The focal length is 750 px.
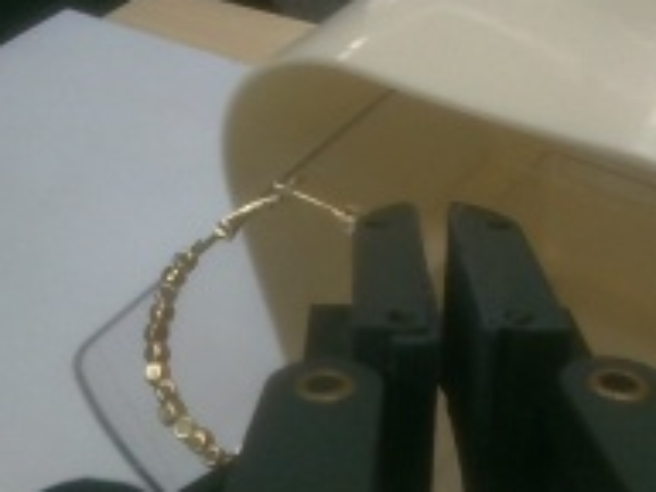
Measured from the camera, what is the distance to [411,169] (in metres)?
0.220

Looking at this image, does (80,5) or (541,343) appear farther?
(80,5)

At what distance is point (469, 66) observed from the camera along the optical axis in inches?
4.38

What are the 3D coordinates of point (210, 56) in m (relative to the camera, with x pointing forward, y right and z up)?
(0.557, -0.088, 0.143)

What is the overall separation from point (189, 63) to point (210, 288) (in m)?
0.232

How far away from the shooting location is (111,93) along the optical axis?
538 mm

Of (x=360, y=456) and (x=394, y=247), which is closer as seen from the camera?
(x=360, y=456)

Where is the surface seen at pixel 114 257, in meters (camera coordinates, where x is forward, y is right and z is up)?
(0.413, -0.116, -0.006)

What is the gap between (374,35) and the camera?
4.69 inches

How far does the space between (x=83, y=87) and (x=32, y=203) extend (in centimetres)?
12.6

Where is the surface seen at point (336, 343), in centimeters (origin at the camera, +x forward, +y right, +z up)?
(8.7, 0.1, -1.1)

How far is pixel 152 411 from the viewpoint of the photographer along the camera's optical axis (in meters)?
0.338

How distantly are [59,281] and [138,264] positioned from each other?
42mm

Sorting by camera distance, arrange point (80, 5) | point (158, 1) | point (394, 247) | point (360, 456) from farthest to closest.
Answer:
point (80, 5)
point (158, 1)
point (394, 247)
point (360, 456)

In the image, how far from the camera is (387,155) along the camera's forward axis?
7.99 inches

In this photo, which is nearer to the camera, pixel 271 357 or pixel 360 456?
pixel 360 456

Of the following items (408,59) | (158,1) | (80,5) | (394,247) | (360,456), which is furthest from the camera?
(80,5)

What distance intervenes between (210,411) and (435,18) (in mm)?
249

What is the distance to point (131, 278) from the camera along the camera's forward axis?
1.317 feet

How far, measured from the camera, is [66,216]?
17.50 inches

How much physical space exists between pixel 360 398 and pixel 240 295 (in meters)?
0.316

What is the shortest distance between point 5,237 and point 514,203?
0.301m

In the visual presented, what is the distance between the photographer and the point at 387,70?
0.113m
